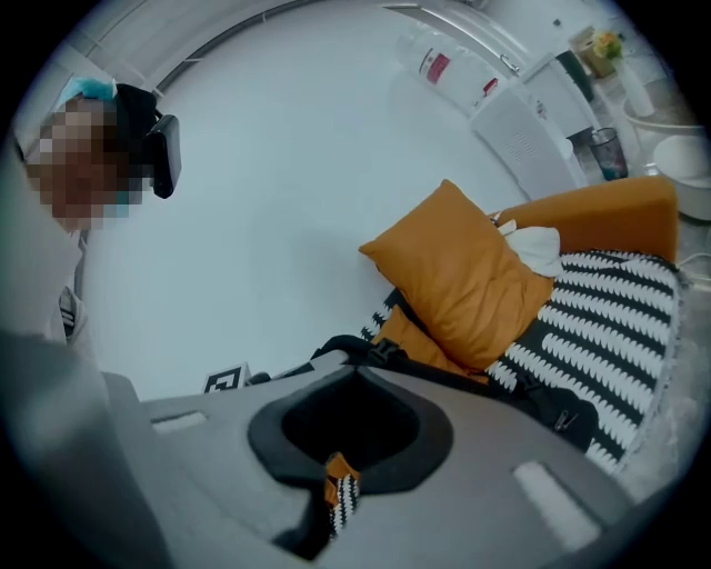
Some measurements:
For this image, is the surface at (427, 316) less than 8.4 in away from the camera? no
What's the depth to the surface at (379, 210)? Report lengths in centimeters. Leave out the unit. 59.3
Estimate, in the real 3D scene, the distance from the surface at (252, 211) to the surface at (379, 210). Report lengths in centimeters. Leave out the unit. 48.5
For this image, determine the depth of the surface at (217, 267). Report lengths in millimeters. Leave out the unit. 563
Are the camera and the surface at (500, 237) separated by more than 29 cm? yes
